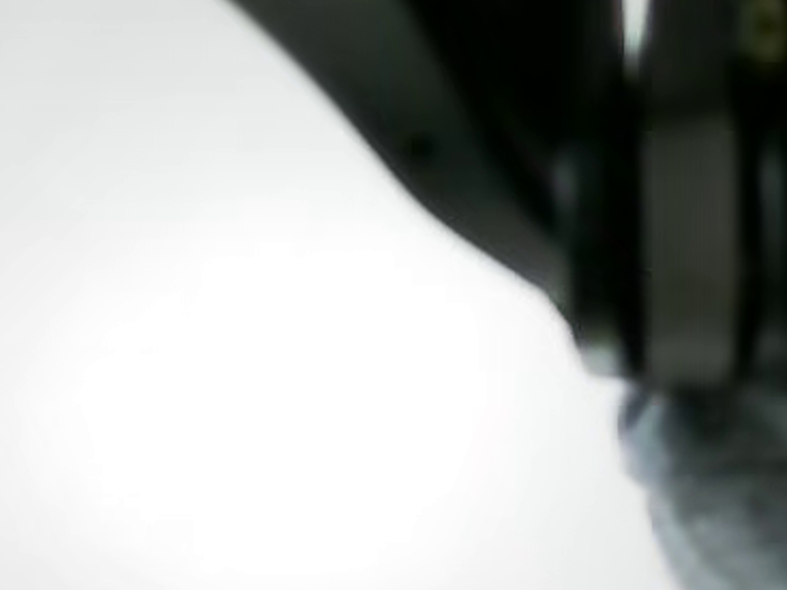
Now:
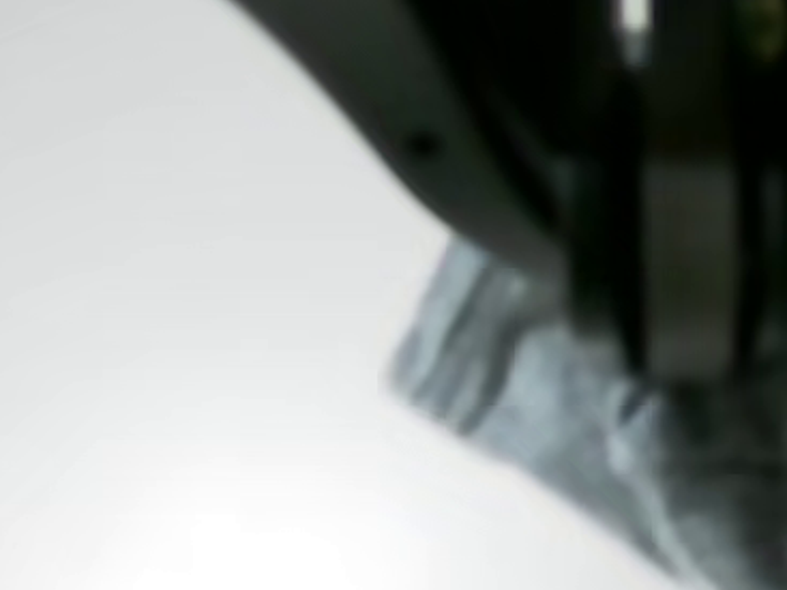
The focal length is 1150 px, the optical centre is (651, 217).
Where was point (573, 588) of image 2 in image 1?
hidden
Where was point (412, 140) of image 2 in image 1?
on the gripper
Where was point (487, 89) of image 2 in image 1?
on the gripper
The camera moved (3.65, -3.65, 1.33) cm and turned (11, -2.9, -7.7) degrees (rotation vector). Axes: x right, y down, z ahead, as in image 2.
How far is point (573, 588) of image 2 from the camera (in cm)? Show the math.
Match in image 1: hidden, so can't triangulate
Depth ≈ 19.2 cm
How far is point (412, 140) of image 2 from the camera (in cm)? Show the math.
Match in image 1: it moves with the camera, so can't triangulate
Depth ≈ 8.5 cm
